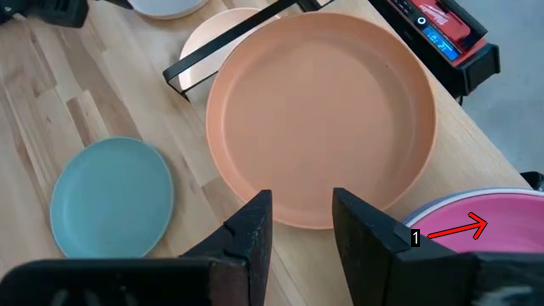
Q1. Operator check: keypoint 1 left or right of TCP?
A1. right

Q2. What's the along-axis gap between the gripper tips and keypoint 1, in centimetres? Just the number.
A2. 6.8

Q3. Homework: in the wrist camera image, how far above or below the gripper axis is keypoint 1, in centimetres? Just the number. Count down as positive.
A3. 5.9

